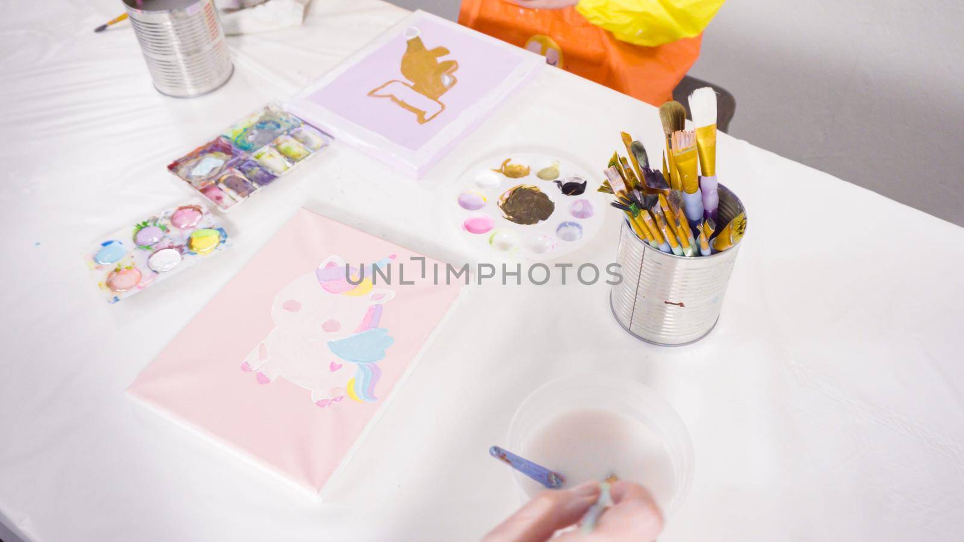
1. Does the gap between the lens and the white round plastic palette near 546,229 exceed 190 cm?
No
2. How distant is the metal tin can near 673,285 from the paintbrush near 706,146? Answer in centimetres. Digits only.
11.3
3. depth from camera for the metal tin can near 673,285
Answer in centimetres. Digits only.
67.2
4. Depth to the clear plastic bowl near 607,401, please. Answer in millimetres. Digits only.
672
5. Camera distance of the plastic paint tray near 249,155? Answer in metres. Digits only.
0.911
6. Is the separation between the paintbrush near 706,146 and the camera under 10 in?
No
